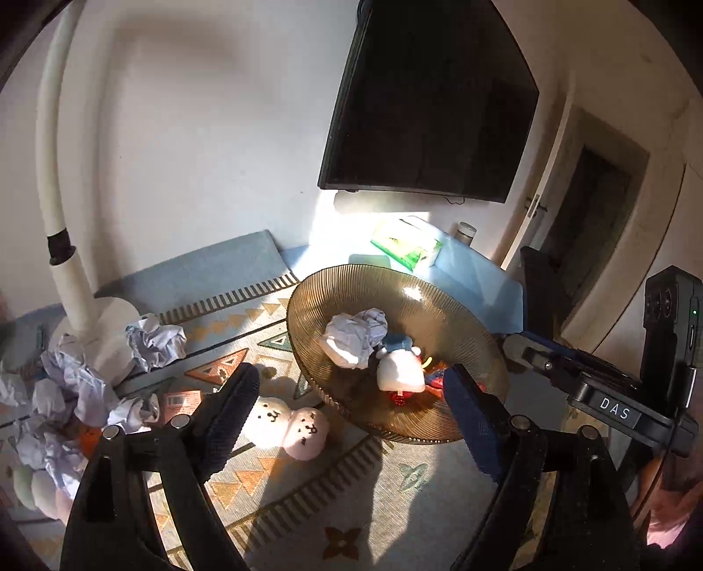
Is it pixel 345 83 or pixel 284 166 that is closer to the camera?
pixel 345 83

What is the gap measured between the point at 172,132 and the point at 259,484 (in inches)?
16.02

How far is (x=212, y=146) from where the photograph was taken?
29.8cm

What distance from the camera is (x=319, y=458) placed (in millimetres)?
224

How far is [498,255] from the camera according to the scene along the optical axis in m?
1.718

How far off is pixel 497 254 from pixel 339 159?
5.781 feet

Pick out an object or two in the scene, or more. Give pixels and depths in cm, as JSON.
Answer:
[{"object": "patterned mat", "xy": [308, 496], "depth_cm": 18.9}, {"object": "pink plush toy", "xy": [290, 426], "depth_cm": 21.7}]

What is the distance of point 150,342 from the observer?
0.218 meters

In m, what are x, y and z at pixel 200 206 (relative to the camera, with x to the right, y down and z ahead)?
(-0.218, -0.128, 0.341)

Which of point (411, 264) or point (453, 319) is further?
point (411, 264)

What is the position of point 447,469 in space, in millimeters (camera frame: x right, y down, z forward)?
(108, 191, 233)

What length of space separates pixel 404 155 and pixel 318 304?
0.289 meters

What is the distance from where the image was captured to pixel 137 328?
0.720 feet

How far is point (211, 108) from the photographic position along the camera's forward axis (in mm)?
260

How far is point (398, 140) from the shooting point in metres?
0.378

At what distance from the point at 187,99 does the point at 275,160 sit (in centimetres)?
18.0

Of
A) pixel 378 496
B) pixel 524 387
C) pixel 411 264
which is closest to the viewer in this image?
pixel 378 496

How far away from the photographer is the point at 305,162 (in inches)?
16.54
